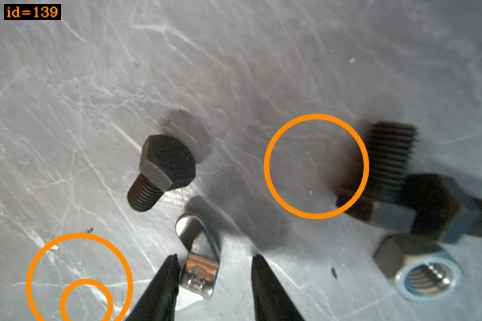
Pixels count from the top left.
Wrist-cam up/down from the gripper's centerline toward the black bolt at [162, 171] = up
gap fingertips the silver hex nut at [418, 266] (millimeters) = 86
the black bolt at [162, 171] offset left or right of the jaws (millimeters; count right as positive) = -18
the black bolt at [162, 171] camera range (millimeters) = 71
